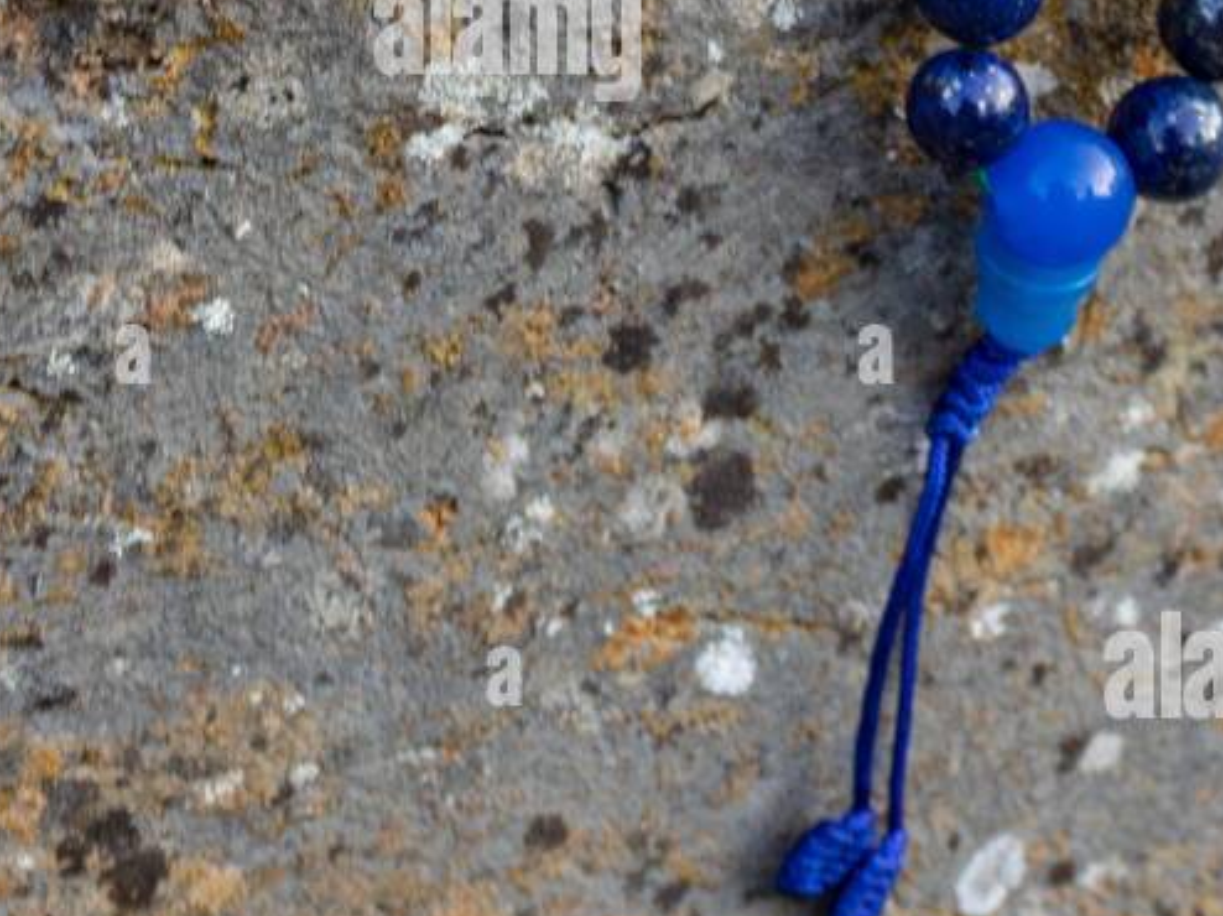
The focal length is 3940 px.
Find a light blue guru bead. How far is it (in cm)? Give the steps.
Pixel: (1050, 231)
Endpoints: (1011, 350), (1078, 125)
Size in pixels = √((1078 − 1011)² + (350 − 125)²) = 235 px
True size ≈ 1.5 cm
Depth = focal length × true size / size in pixels = 3940 × 1.5 / 235 = 25.1 cm
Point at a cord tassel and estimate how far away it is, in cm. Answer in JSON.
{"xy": [860, 830], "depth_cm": 27.5}
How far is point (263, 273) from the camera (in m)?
0.254
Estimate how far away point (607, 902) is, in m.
0.277
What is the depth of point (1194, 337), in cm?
27.9
